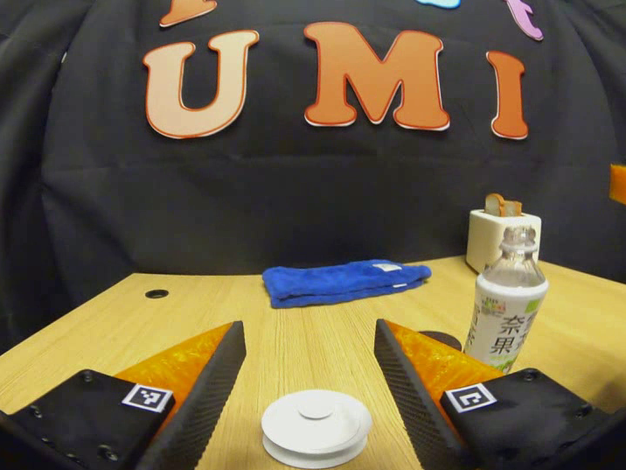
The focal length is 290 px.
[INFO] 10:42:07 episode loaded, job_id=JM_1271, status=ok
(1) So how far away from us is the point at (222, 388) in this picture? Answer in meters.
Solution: 0.105 meters
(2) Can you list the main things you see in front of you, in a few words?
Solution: Blue cloth, bottle, toaster, white round disc, wall letters
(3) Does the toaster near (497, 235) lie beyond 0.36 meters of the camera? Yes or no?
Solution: Yes
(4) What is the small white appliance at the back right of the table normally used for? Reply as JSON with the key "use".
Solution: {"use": "toasting bread"}
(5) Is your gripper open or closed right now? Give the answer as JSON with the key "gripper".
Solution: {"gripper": "open"}
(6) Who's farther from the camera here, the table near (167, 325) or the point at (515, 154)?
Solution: The point at (515, 154)
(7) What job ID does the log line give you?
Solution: JM_1271
